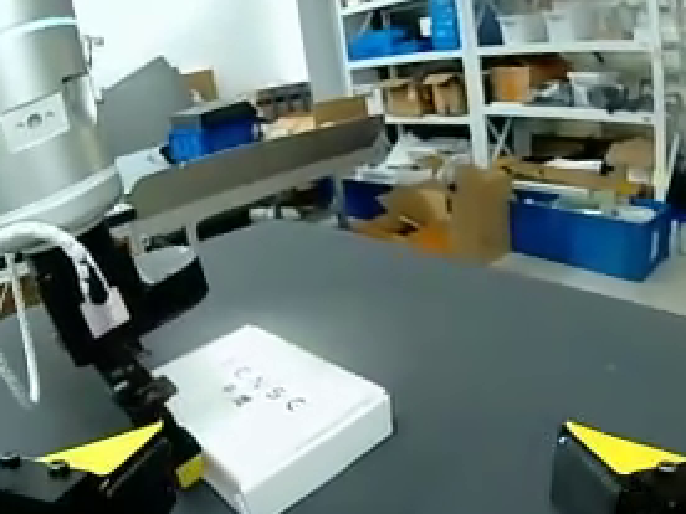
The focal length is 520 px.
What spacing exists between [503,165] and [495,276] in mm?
2480

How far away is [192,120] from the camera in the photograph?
2.373 metres

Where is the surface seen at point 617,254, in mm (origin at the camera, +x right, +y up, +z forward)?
(1235, 10, 2133)

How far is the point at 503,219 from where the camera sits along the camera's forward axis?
8.385 feet

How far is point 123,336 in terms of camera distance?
12.21 inches

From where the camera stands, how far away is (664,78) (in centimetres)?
201.9

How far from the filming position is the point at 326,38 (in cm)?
384.3

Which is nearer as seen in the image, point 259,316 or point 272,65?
point 259,316

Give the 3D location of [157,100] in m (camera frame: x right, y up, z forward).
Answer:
(-1.223, 1.022, 3.185)

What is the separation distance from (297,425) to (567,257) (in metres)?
2.285

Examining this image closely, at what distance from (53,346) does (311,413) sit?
45.7cm

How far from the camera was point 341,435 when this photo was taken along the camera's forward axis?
0.367 metres

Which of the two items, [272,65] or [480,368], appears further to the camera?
[272,65]

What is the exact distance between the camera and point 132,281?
0.313 metres

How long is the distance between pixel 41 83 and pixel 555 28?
2797 millimetres

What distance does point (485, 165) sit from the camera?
310.0 cm

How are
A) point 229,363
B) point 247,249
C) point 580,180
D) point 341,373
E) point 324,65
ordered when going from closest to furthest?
point 341,373 < point 229,363 < point 247,249 < point 580,180 < point 324,65

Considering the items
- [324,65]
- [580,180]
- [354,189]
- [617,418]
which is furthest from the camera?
[324,65]

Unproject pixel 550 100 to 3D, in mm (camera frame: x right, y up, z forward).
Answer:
(1147, 874, 2660)

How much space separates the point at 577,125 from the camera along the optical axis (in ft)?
10.169

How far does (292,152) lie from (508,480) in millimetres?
2111

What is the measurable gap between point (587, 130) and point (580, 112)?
0.726 meters
